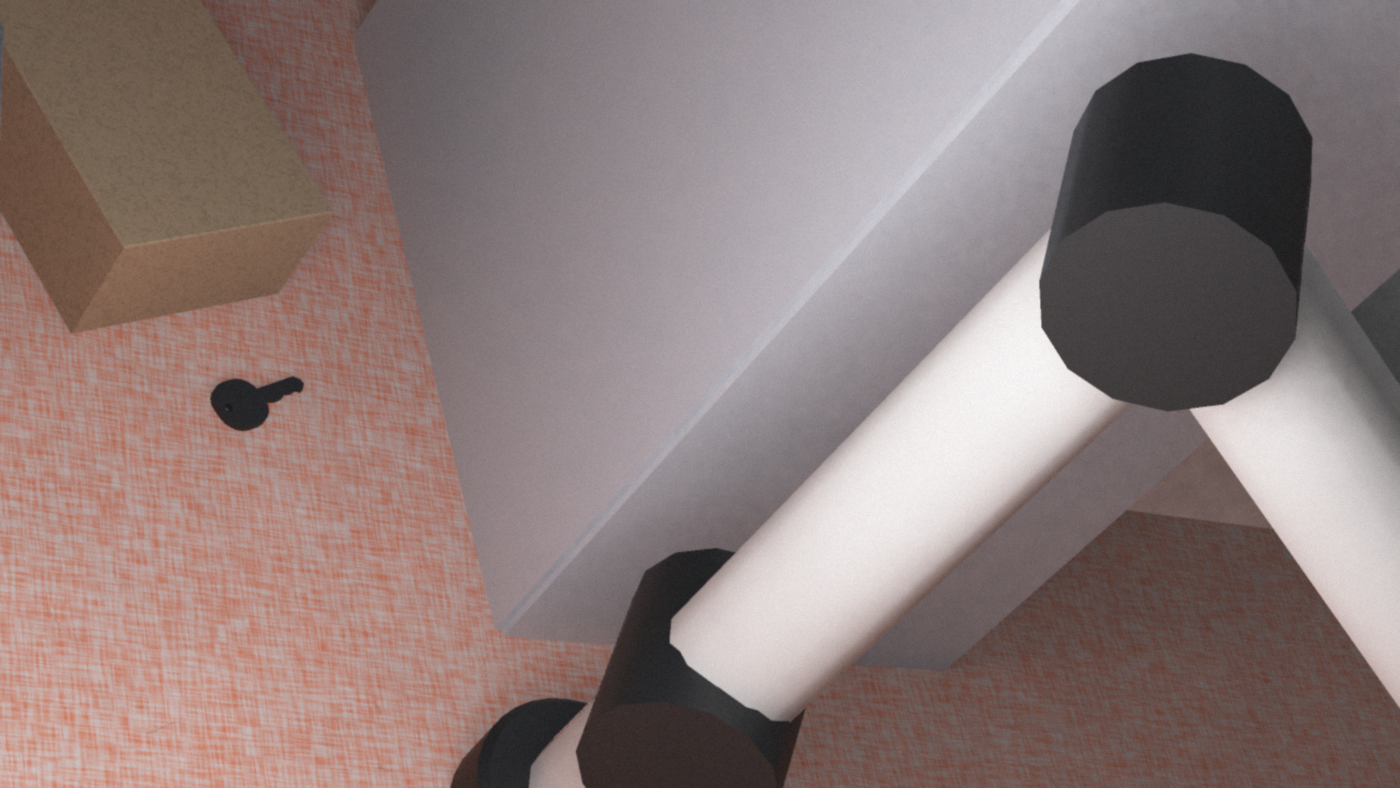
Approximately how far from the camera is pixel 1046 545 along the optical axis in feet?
4.15

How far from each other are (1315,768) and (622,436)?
0.54 meters

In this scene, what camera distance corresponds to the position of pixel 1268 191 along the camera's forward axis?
83.4cm

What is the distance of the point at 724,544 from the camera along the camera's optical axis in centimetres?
118.3

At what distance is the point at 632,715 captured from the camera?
3.335 ft

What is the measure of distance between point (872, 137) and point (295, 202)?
12.57 inches

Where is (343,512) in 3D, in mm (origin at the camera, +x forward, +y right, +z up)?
(1195, -163, -54)

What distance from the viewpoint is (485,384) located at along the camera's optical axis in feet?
4.06

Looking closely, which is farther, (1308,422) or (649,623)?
(649,623)

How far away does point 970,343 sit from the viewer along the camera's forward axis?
35.62 inches

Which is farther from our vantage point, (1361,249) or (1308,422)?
(1361,249)

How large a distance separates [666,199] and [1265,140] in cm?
33.8

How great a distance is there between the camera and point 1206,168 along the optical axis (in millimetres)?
828

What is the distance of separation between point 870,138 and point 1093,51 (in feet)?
0.33

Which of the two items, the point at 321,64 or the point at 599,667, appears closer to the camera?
the point at 599,667

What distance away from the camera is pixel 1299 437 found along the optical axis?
867mm

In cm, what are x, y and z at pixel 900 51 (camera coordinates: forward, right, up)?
(100.3, 7.7, 13.2)

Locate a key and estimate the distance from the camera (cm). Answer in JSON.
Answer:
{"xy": [249, 401], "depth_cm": 120.0}
